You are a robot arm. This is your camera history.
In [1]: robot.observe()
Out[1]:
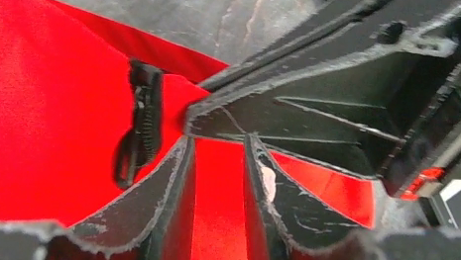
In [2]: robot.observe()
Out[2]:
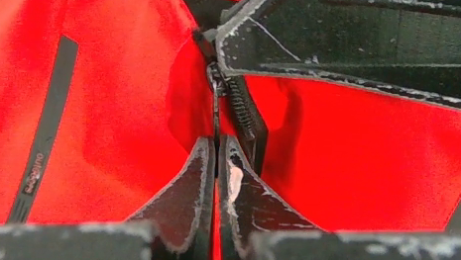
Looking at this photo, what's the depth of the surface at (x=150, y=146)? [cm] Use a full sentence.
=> The range from the camera to the surface at (x=150, y=146) is 26.1 centimeters.
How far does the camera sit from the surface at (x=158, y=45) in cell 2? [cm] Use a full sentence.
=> Measured from the camera, the surface at (x=158, y=45) in cell 2 is 23.9 centimeters away.
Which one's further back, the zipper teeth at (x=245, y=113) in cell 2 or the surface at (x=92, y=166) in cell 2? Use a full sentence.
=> Between the zipper teeth at (x=245, y=113) in cell 2 and the surface at (x=92, y=166) in cell 2, the object deeper in the scene is the surface at (x=92, y=166) in cell 2.
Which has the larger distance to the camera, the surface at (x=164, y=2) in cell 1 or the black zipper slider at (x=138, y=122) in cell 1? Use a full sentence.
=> As for the surface at (x=164, y=2) in cell 1 and the black zipper slider at (x=138, y=122) in cell 1, the farther away is the surface at (x=164, y=2) in cell 1.
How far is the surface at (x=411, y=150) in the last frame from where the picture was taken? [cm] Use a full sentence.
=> The photo places the surface at (x=411, y=150) in the last frame at a depth of 24.9 centimeters.
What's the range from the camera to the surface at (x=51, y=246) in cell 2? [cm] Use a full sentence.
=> Relative to the camera, the surface at (x=51, y=246) in cell 2 sits at a depth of 3.4 centimeters.
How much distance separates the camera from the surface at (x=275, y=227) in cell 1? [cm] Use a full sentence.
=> The estimated depth of the surface at (x=275, y=227) in cell 1 from the camera is 8.0 centimeters.
